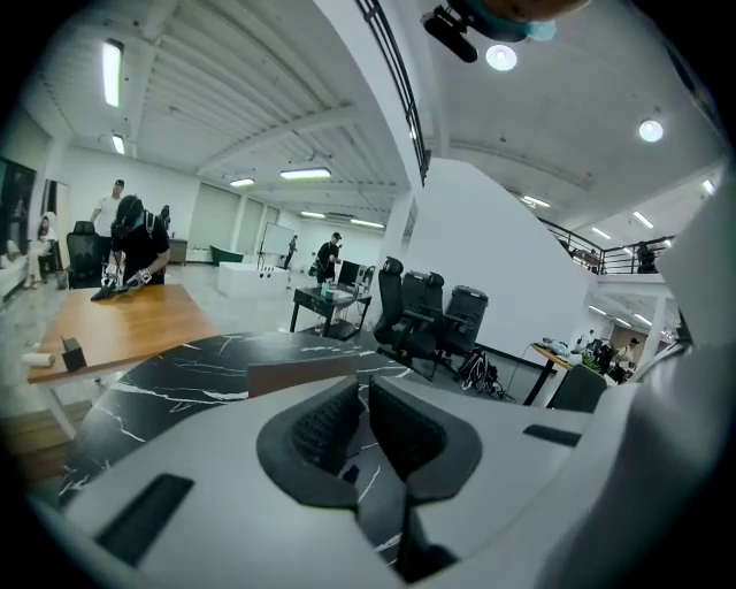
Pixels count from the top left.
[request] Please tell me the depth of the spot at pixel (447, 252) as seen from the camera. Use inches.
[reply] Roughly 128.5 inches from the viewpoint.
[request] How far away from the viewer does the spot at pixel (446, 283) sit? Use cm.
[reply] 331.1 centimetres or so.
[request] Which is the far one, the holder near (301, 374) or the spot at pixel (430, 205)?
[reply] I think the spot at pixel (430, 205).
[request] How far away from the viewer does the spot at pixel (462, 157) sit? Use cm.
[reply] About 524.5 centimetres from the camera.
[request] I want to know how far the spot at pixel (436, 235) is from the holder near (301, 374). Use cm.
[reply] ~368.7 centimetres
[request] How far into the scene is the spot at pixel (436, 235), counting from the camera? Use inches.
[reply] About 130.8 inches from the camera.
